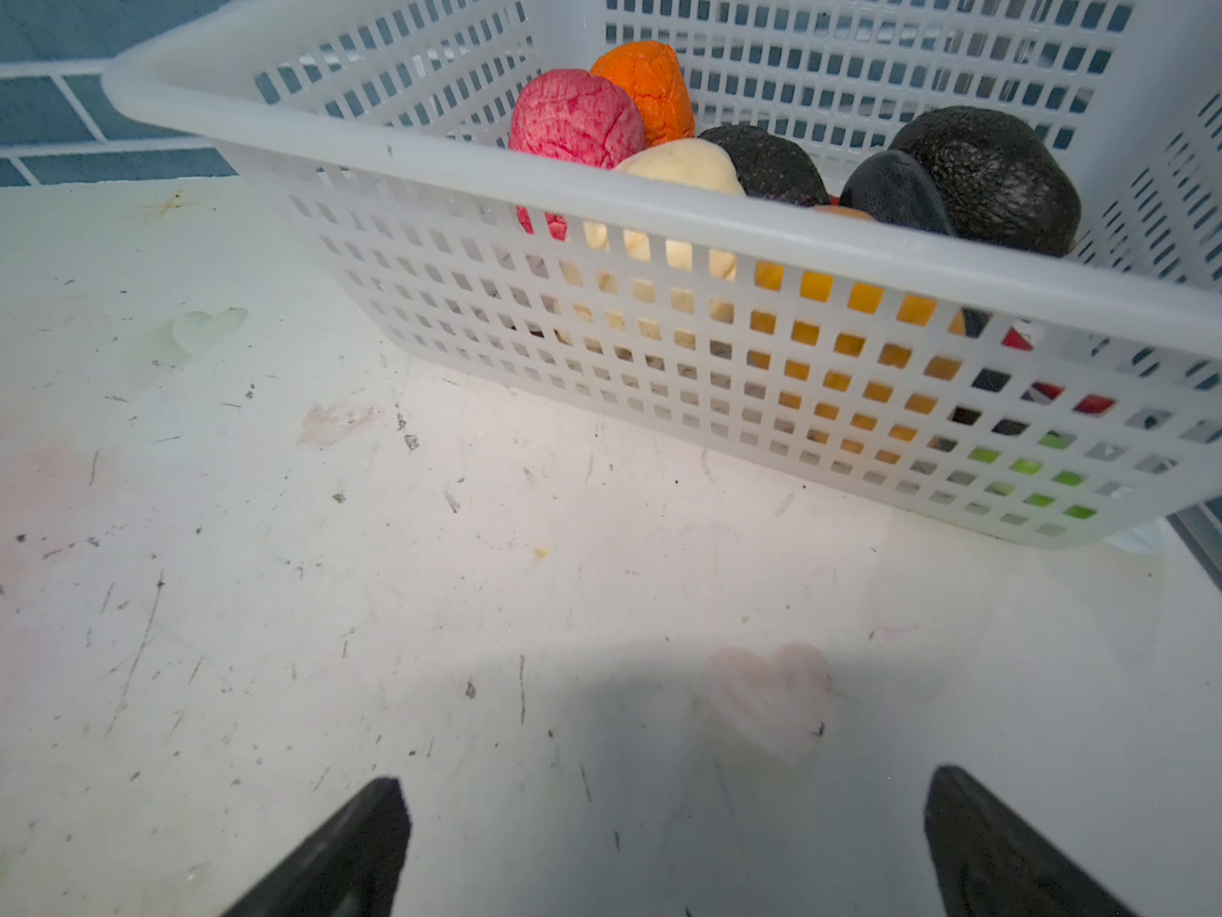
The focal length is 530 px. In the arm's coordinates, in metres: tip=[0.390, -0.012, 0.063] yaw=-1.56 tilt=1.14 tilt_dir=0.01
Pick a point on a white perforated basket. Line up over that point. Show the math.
White perforated basket: pixel (1214, 116)
Where the gripper would land: (655, 846)
Offset right in the image ≈ 0.220 m
Offset up in the image ≈ 0.216 m
Image right, in the arm's axes = (cos(yaw), sin(yaw)) = (cos(-1.56), sin(-1.56)) = (0.011, -1.000)
Image up, in the arm's axes = (-sin(yaw), cos(yaw)) = (1.000, 0.011)
Move = offset right · image right + offset up · image up = 0.220 · (0.011, -1.000) + 0.216 · (1.000, 0.011) = (0.218, -0.218) m
Target = tip + move = (0.390, -0.012) + (0.218, -0.218) = (0.608, -0.230) m
Length of the move = √(0.218² + (-0.218)²) = 0.308 m
Already lined up (within 0.02 m)? 0.308 ≥ 0.02, so no
